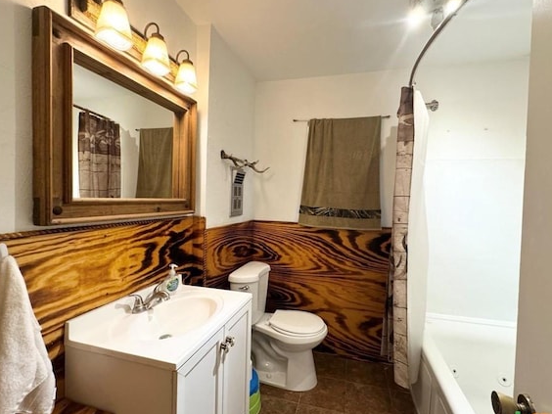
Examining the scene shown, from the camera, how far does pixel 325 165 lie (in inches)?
81.4

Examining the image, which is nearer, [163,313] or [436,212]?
[163,313]

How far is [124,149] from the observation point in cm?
118

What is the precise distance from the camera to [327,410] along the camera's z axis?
1547mm

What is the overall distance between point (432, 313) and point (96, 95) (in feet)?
8.12

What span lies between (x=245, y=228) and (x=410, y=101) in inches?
60.1

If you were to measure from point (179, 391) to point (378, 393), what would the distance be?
1.48m

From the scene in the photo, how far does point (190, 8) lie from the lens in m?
1.46

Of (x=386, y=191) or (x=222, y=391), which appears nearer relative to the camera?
(x=222, y=391)

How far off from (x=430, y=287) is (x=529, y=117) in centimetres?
175

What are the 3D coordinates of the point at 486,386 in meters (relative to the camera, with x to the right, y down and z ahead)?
(1.36, 1.15, 1.55)

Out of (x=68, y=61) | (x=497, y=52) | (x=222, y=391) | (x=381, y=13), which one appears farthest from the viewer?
(x=497, y=52)

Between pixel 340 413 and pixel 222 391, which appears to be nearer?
pixel 222 391

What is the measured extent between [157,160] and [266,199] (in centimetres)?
108

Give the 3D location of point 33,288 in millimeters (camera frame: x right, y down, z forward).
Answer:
(-778, 262, 844)

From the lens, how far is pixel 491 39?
153 cm

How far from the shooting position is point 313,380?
1.75 metres

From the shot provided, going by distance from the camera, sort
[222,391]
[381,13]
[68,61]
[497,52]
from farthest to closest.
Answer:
[497,52] → [381,13] → [222,391] → [68,61]

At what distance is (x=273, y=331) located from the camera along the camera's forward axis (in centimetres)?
171

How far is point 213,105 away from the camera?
165 cm

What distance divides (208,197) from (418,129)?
137cm

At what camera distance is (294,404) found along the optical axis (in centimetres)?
160

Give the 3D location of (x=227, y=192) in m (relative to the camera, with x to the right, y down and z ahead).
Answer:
(-0.35, -0.11, 1.86)
